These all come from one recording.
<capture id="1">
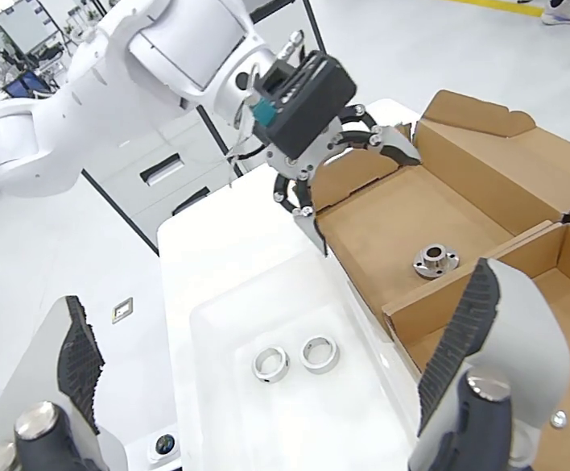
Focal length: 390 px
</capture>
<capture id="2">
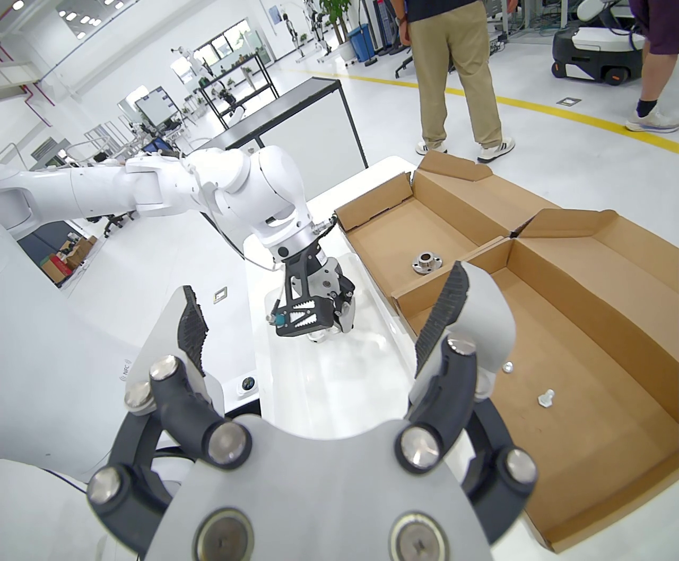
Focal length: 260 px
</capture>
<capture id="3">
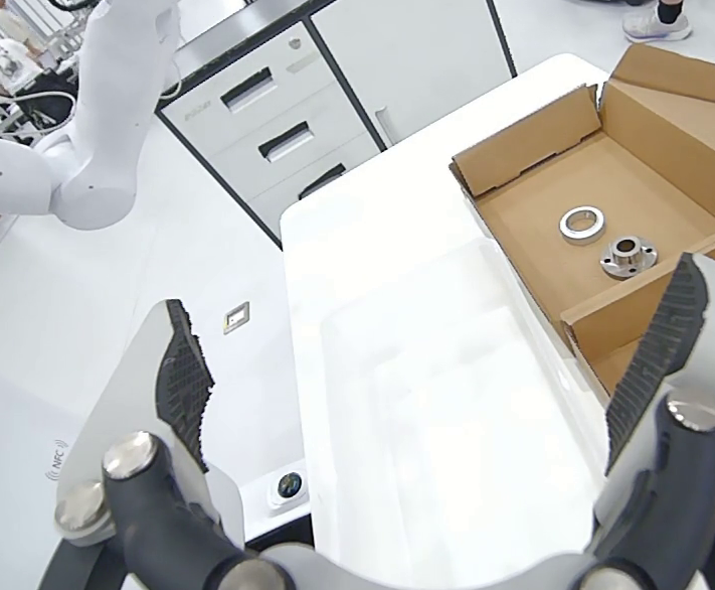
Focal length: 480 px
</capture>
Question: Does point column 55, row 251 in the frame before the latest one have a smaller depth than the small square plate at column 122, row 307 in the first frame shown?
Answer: No

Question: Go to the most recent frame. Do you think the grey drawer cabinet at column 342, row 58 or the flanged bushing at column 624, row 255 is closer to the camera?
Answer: flanged bushing

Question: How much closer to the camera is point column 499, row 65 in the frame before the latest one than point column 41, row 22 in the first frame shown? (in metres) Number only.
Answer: 2.07

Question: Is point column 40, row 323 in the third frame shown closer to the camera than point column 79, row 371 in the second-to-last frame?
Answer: No

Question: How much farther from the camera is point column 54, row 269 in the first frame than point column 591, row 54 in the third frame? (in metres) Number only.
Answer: 0.51

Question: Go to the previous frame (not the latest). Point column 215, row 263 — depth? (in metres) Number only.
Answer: 2.16

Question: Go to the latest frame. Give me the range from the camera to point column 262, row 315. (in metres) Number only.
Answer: 1.88

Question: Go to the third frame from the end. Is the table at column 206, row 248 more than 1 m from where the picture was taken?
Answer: No

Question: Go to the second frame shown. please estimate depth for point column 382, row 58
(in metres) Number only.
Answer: 4.17

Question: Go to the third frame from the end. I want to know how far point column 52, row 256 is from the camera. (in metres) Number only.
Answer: 2.50

